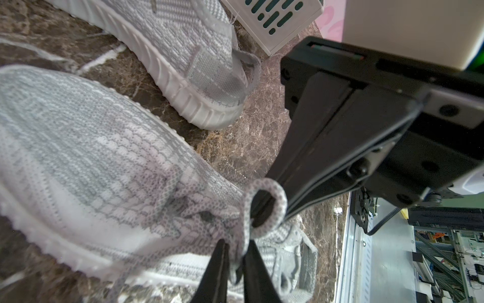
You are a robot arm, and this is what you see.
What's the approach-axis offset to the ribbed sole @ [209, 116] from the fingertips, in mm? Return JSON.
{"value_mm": 82}
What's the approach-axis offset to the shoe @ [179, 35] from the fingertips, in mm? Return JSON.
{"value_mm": 66}
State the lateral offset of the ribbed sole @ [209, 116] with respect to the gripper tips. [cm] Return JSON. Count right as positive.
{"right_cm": -2.4}
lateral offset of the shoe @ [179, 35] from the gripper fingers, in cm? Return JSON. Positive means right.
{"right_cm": -3.7}
